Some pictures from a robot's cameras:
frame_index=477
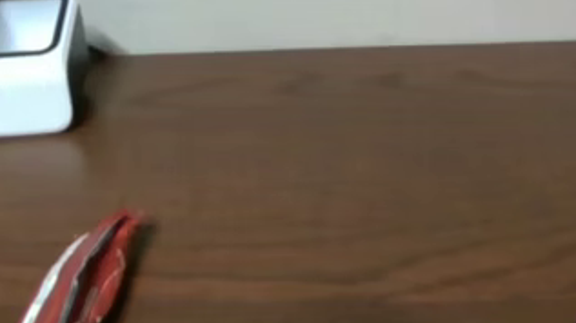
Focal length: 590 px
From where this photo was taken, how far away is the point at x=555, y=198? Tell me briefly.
38.5 centimetres from the camera.

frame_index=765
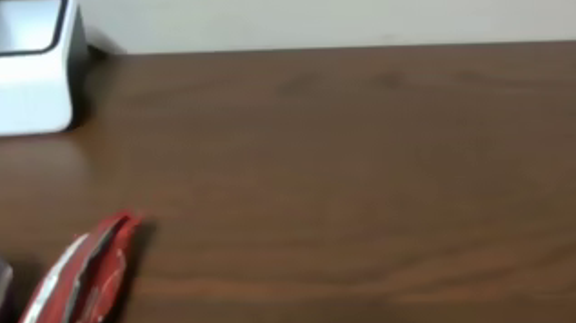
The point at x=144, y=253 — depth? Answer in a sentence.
It's 35.5 centimetres away.

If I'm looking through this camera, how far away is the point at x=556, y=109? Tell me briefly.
48.3 centimetres, roughly.

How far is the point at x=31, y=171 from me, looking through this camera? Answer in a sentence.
It's 43.3 centimetres away.

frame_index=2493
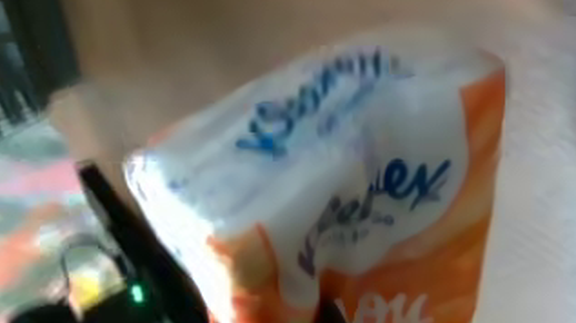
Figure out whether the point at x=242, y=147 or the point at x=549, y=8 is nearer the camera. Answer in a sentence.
The point at x=242, y=147 is nearer.

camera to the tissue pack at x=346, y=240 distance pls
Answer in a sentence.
The depth is 8.5 centimetres.

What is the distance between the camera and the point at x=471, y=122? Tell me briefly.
Maybe 8.7 centimetres.

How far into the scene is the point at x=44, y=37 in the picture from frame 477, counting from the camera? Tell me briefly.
Maybe 47.3 centimetres.

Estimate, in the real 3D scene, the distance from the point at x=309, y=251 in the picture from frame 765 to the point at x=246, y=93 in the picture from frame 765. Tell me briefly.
Just about 21.4 centimetres.

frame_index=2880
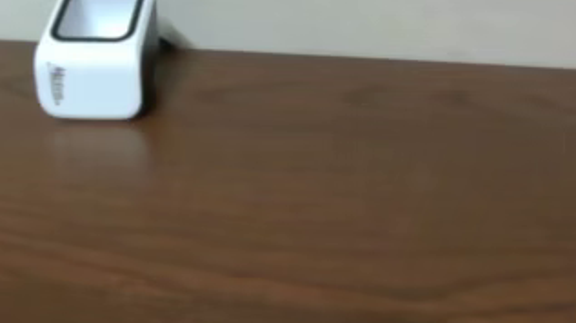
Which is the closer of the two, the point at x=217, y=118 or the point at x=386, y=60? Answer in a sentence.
That's the point at x=217, y=118.

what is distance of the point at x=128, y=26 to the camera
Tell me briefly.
Maybe 47.9 centimetres.

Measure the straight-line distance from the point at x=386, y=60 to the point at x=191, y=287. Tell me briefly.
About 36.6 centimetres apart.

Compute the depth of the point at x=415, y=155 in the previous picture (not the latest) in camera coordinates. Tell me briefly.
8.5 centimetres, roughly.

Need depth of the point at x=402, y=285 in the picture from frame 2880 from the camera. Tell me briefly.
34.5 centimetres or so.

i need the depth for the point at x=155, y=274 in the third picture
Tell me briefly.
56.3 centimetres.

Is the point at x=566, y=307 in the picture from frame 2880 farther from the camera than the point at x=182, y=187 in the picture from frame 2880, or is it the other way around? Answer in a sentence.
I think the point at x=182, y=187 in the picture from frame 2880.

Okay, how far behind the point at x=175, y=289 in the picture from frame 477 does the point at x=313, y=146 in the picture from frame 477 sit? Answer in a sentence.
I'd say 12.1 centimetres.

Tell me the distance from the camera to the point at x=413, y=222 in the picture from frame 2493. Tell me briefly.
Maybe 9.1 centimetres.

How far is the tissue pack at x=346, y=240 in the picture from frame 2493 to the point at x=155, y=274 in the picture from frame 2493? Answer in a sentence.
That's roughly 50.6 centimetres.

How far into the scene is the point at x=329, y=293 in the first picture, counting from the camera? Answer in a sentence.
It's 32.4 centimetres away.

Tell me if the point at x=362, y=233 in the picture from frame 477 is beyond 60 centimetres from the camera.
no

